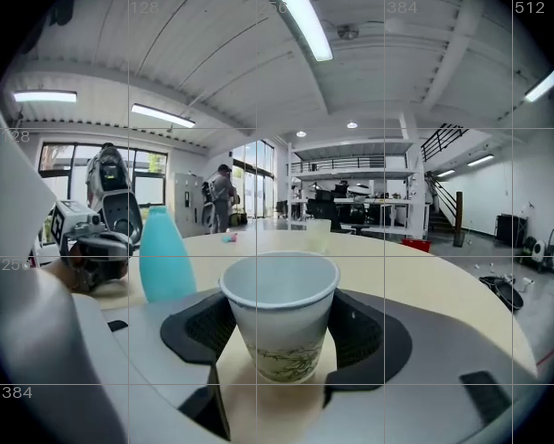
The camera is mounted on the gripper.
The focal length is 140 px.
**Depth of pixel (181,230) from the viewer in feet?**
Approximately 10.6 feet

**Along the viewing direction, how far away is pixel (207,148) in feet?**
Approximately 13.2 feet

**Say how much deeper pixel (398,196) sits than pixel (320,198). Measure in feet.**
Approximately 1.5 feet

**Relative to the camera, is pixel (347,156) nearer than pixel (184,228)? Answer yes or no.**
Yes

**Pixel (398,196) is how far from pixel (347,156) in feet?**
Approximately 4.2 feet

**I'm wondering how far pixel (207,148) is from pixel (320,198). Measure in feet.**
Approximately 14.2 feet

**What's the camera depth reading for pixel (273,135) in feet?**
Approximately 9.8 feet

